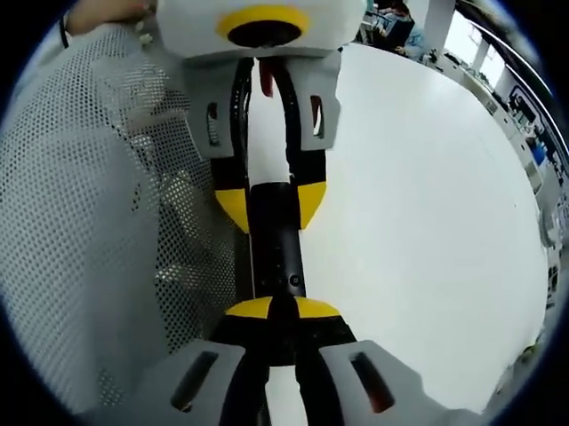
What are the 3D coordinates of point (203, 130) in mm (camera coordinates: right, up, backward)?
(-46, 48, -94)

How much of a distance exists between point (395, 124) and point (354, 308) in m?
0.261

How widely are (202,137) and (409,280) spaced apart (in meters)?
0.205

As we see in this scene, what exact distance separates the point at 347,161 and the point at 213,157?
0.146m

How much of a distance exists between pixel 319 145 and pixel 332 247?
88mm

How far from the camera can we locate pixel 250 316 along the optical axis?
0.080 m

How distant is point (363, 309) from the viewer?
0.133 meters

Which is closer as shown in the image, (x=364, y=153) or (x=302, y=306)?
(x=302, y=306)

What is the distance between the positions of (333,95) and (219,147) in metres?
0.075

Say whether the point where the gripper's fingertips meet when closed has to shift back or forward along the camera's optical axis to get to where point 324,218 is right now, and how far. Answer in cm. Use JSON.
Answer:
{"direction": "forward", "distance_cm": 3.9}

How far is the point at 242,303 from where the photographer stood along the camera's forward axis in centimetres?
9.3

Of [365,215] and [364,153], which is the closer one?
[365,215]

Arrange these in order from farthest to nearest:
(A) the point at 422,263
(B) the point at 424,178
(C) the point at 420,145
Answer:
(C) the point at 420,145, (B) the point at 424,178, (A) the point at 422,263

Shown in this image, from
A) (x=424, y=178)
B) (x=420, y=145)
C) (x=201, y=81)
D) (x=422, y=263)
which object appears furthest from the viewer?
(x=420, y=145)

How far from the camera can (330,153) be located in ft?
0.652

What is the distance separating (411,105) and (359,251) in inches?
12.93

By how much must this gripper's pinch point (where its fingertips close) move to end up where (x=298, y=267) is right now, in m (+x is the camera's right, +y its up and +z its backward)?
(0.000, 0.014, -0.008)

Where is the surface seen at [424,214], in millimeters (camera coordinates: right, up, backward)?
(159, -2, -167)

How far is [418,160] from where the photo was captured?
0.199 metres

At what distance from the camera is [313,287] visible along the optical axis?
143 mm

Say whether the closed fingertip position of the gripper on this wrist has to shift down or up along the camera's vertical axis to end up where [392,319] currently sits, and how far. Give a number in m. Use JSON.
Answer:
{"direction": "down", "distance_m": 0.041}

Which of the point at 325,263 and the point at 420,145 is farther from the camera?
the point at 420,145

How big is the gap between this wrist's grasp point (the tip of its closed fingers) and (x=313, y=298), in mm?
23

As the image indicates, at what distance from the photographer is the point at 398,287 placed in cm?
13.8

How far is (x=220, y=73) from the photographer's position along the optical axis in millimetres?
74

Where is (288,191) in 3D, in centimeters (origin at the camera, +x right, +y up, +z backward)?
(0.5, 1.8, -15.8)

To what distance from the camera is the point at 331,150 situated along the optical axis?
0.201 m
